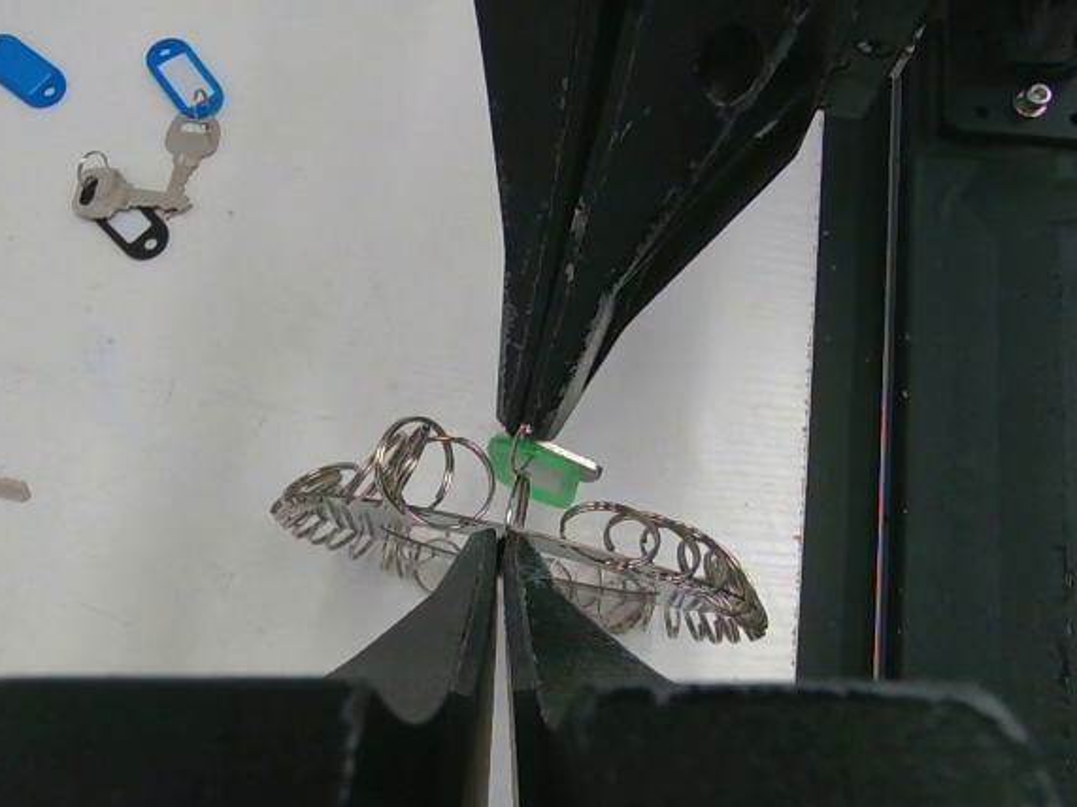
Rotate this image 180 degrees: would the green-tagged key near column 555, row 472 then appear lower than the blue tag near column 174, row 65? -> no
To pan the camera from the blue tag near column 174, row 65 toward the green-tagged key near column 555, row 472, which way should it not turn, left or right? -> left
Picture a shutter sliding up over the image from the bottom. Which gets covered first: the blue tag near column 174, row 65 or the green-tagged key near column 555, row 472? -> the green-tagged key
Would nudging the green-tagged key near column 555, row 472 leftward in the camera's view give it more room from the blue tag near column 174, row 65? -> no
